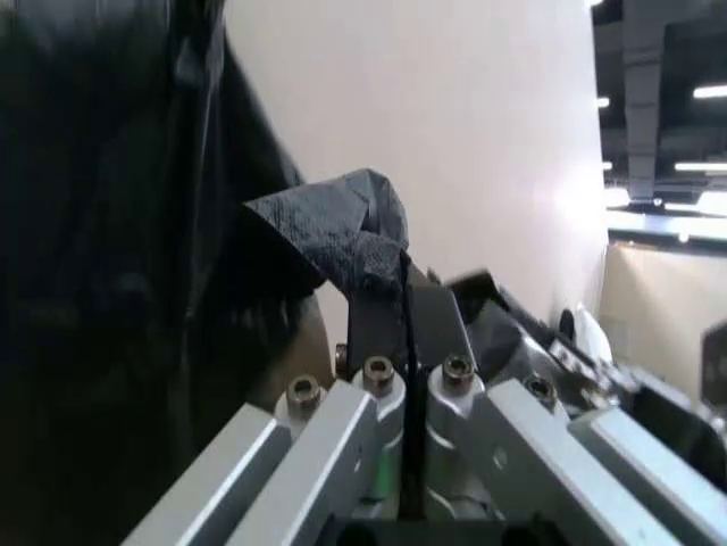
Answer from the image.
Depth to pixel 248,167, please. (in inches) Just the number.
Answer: 14.2
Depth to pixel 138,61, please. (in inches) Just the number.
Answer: 10.5
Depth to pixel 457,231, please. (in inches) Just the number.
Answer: 34.3
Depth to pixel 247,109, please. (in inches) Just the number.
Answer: 14.4
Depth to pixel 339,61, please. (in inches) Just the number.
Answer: 20.0
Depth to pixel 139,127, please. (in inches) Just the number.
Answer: 10.7
